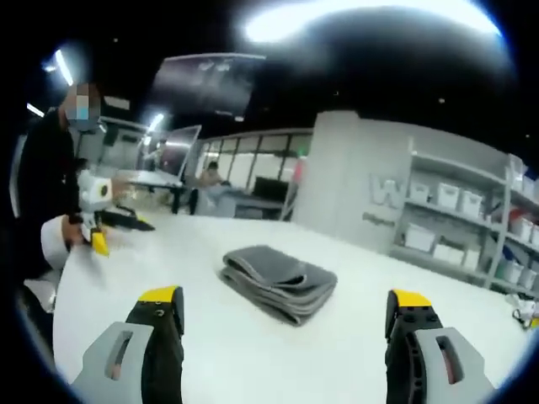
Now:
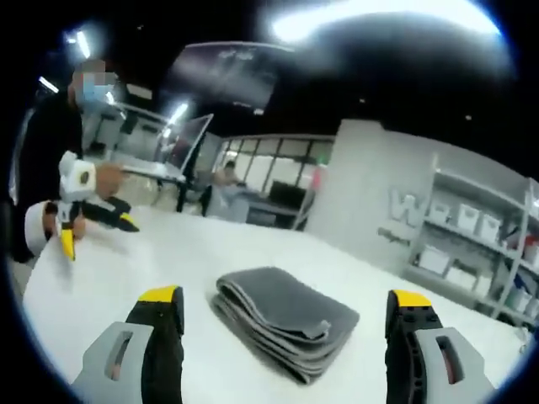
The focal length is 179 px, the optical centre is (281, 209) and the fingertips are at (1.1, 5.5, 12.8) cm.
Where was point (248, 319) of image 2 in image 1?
[250, 280]
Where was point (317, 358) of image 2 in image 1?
[305, 302]
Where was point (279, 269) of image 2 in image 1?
[271, 247]
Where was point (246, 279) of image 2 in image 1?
[246, 254]
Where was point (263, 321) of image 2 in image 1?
[261, 280]
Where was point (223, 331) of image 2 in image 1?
[232, 293]
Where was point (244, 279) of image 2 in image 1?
[245, 254]
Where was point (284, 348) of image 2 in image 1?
[279, 295]
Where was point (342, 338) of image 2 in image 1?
[326, 290]
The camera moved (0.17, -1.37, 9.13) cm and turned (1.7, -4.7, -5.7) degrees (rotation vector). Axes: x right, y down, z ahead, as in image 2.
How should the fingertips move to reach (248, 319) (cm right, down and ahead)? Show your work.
In image 1: (250, 280)
Lens distortion: too large to triangulate
Depth ≈ 18.8 cm
Right of the camera ≈ -4.1 cm
Down from the camera ≈ 13.6 cm
Offset = (right, down, depth) - fingertips = (-4.1, 13.6, 18.8) - (1.1, 5.5, 12.8) = (-5.2, 8.1, 6.0) cm
Between the fingers? no
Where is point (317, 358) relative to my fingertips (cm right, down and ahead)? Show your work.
In image 1: (305, 302)
Lens distortion: too large to triangulate
Depth ≈ 14.9 cm
Right of the camera ≈ 4.2 cm
Down from the camera ≈ 17.2 cm
Offset = (right, down, depth) - fingertips = (4.2, 17.2, 14.9) - (1.1, 5.5, 12.8) = (3.1, 11.7, 2.1) cm
Between the fingers? no
